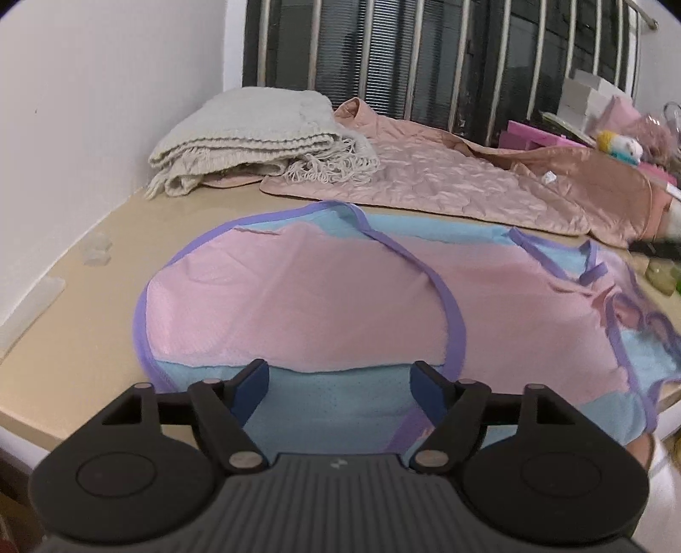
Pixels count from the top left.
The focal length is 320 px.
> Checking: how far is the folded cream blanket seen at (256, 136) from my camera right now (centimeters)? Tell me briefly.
Around 39.5 centimetres.
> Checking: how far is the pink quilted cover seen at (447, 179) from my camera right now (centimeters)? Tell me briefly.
Around 49.7 centimetres.
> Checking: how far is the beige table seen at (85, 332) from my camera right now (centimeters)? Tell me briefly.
Around 17.8 centimetres.
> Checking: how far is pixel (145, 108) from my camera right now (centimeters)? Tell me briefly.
Around 38.8 centimetres.
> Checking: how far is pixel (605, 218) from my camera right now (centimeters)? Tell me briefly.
Around 44.3 centimetres.
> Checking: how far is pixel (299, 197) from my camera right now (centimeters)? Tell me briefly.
Around 39.1 centimetres.
